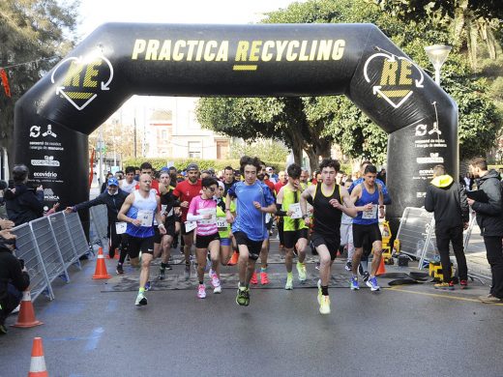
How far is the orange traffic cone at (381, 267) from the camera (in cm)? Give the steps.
Edge pixels: (382, 257), (376, 275)
Real size ≈ 33.3 cm
Size in the image = sqrt((382 - 376)^2 + (275 - 257)^2) = 19 px
Focal length ≈ 710 px
Depth = focal length * real size / size in the image = 710 * 33.3 / 19 = 1244.4 cm
